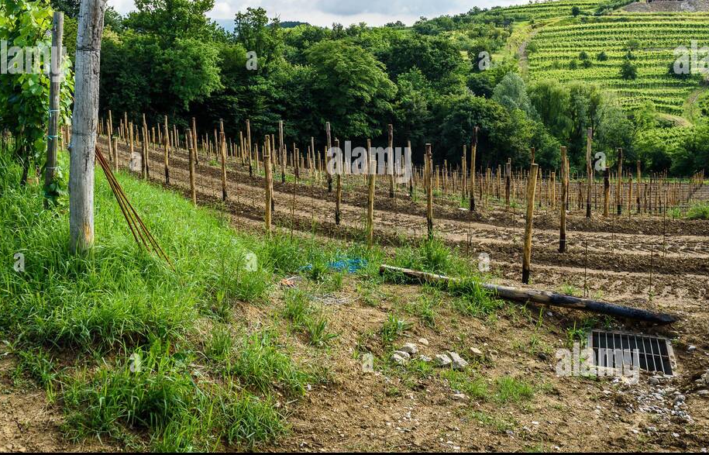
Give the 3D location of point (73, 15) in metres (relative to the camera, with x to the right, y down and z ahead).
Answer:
(-20.30, -15.34, 45.88)

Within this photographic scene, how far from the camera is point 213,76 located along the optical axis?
3808 cm

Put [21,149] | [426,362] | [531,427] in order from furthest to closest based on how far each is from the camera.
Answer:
1. [21,149]
2. [426,362]
3. [531,427]

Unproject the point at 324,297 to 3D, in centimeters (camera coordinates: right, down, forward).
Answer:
(-33, 76, 701)

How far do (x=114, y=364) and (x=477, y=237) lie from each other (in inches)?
393

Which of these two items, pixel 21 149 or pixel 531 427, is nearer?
pixel 531 427

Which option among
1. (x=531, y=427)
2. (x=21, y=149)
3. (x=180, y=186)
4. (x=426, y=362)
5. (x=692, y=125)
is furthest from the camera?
(x=692, y=125)

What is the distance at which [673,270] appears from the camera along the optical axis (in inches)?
427

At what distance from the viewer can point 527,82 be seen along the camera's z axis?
4868 cm

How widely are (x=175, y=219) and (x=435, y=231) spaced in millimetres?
7028

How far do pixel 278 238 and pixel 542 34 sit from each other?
73077mm

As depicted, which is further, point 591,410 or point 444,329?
point 444,329

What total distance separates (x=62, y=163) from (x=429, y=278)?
4588 mm

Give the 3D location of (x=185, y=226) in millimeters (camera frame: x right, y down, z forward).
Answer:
(-1934, -12, 7365)

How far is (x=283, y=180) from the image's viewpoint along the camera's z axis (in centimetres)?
1982

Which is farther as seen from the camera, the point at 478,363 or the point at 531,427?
the point at 478,363

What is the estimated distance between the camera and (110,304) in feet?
16.1

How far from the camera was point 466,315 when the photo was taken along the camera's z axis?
24.5 feet

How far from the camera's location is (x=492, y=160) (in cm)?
3684

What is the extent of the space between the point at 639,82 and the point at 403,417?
193 ft

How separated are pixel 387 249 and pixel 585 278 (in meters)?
3.48

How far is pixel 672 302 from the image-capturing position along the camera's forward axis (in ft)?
29.4
